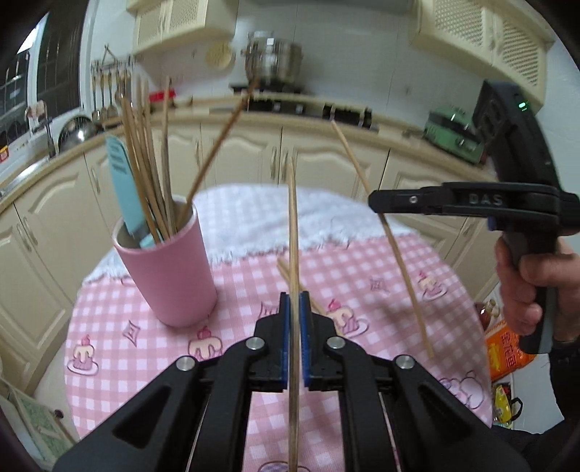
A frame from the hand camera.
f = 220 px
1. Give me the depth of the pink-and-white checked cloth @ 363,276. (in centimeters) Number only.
28.3
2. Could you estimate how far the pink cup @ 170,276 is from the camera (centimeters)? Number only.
16.0
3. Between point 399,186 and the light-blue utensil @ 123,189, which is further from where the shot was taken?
point 399,186
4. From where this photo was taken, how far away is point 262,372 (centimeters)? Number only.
6.8
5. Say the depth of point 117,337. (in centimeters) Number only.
17.4
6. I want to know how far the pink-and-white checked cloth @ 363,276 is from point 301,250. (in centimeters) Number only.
9.2
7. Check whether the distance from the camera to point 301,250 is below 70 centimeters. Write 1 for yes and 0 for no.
1
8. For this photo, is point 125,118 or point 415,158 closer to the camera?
point 125,118
